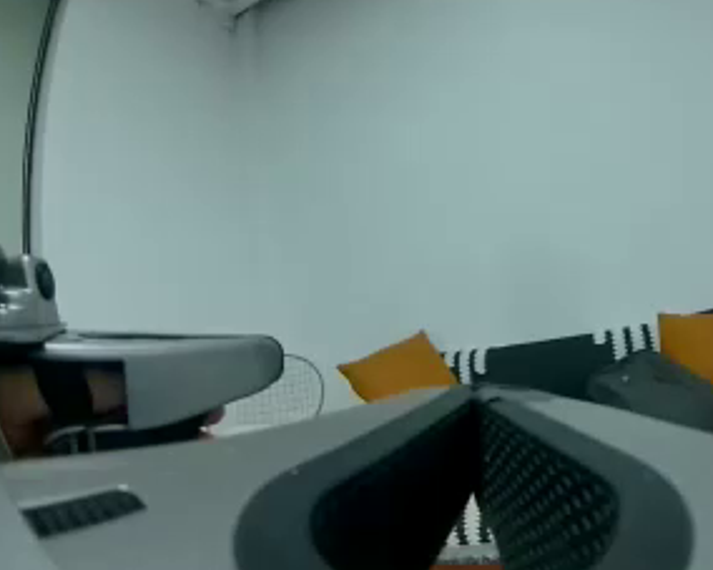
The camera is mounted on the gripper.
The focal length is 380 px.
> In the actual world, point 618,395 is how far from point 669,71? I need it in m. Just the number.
1.16
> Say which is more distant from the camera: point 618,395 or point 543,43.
point 543,43
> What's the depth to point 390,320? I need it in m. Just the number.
1.73
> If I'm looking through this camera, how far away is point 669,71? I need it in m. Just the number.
0.89
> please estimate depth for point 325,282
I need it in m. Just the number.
1.93
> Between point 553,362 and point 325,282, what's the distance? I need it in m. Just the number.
1.12
